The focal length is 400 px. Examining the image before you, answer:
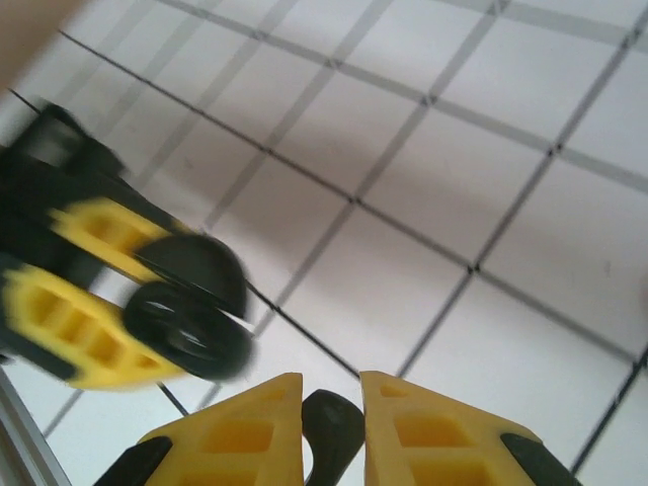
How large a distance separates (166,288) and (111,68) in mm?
449

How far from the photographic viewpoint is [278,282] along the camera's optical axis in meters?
0.301

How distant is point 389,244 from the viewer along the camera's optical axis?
0.284 meters

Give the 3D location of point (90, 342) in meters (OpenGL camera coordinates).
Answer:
(-0.078, -0.032, -0.132)

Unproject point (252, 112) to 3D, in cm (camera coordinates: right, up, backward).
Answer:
(-6.6, 12.4, -36.9)

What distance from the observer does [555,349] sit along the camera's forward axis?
23.0 cm

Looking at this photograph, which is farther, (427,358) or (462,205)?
(462,205)

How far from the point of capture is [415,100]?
12.50 inches

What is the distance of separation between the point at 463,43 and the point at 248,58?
20.4 cm

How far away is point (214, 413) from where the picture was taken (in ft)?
0.233

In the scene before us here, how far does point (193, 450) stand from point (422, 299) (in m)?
0.220

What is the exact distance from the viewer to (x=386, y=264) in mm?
280

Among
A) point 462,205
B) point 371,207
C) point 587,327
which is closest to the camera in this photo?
point 587,327

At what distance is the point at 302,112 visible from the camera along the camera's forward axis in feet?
1.151

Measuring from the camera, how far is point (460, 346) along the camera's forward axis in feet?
0.809

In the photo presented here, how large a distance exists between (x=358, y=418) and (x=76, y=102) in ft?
1.724

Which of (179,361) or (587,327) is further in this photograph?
(587,327)

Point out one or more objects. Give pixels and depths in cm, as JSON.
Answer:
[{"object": "black earbud", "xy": [332, 430], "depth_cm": 8.5}, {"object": "black case", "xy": [187, 304], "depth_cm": 12.7}]
